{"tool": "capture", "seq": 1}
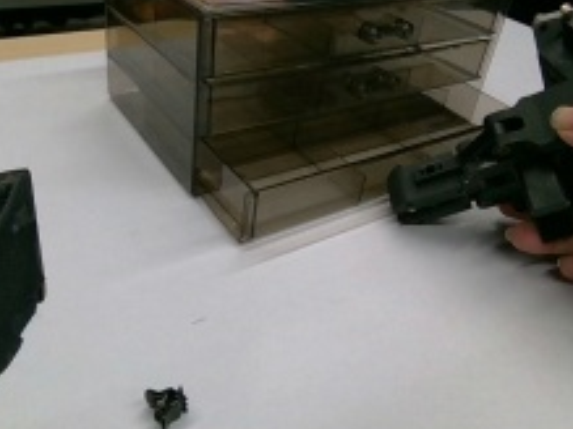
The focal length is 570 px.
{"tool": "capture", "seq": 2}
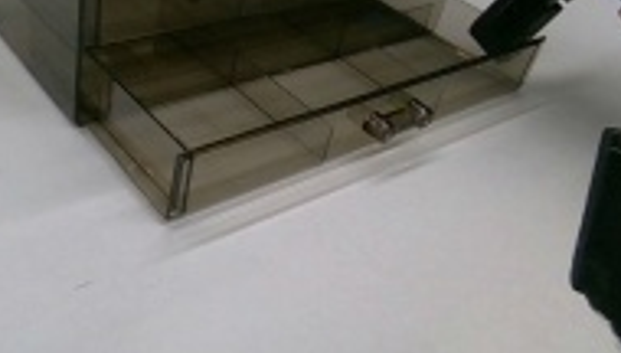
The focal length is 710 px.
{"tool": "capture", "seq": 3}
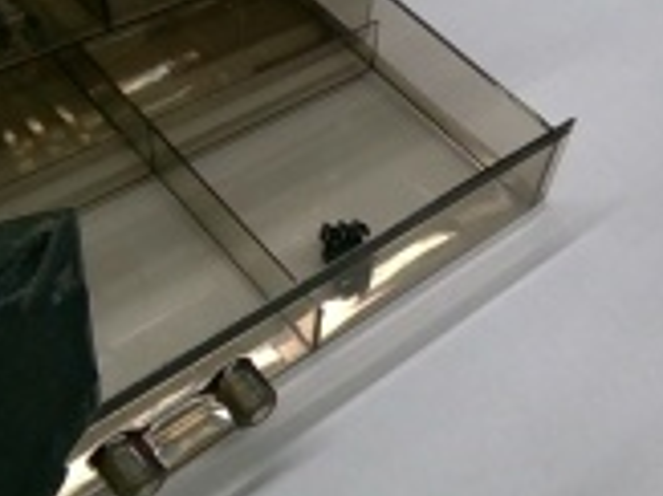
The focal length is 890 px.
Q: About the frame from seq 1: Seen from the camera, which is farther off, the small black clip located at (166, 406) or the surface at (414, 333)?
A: surface at (414, 333)
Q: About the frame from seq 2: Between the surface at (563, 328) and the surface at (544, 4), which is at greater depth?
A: surface at (544, 4)
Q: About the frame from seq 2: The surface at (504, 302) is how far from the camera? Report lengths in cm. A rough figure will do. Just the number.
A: 27
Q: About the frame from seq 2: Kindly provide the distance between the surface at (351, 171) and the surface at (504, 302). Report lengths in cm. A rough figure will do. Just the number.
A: 8
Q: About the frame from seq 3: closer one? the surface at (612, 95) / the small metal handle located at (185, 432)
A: small metal handle located at (185, 432)
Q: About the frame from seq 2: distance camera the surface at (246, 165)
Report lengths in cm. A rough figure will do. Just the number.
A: 28
